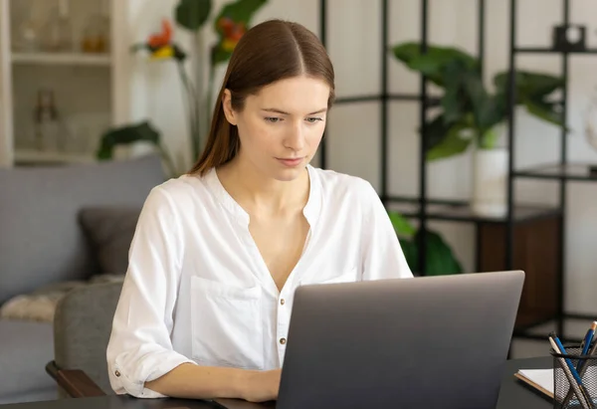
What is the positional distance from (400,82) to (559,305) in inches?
44.9

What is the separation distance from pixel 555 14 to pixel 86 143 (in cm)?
225

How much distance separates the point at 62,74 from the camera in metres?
6.55

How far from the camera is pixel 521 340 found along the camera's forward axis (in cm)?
548

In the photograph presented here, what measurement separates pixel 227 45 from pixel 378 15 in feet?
2.04

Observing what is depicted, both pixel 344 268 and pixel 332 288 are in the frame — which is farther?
pixel 344 268

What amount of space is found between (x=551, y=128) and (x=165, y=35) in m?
1.63

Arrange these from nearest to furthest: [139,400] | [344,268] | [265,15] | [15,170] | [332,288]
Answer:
[332,288] < [139,400] < [344,268] < [15,170] < [265,15]

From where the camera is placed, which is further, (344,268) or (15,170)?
(15,170)

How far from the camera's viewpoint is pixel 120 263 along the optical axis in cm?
504

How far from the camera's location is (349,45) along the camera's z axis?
6.14 meters

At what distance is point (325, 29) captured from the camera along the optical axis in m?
5.43

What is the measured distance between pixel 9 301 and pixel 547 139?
1.99 meters

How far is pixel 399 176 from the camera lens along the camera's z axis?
5995 millimetres

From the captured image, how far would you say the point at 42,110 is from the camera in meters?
6.58

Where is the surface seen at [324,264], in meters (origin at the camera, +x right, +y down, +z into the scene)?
(0.05, 0.10, 2.60)

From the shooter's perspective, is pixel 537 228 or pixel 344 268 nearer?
pixel 344 268

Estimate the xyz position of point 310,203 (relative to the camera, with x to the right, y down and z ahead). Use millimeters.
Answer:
(22, -2, 2631)

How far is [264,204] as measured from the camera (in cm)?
260

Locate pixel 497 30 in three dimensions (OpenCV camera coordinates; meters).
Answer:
(0.74, -0.65, 5.56)

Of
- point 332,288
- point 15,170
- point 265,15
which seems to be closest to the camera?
point 332,288

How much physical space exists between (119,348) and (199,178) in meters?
0.40

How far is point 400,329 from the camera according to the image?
6.18 ft
